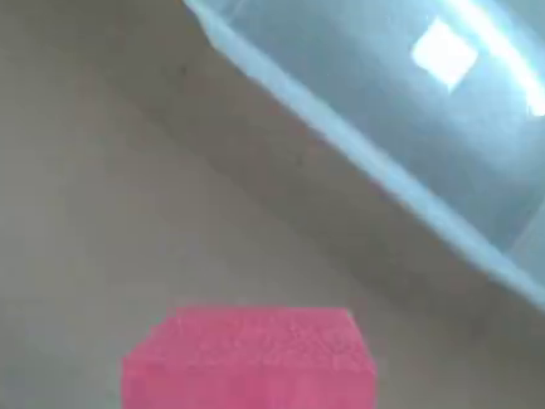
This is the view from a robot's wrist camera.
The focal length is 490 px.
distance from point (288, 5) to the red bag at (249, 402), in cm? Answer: Best guess: 33.4 cm.
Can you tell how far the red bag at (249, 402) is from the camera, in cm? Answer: It's 10.9 cm away.
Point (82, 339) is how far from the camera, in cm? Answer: 38.2 cm or so.
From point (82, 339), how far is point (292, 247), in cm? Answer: approx 18.2 cm
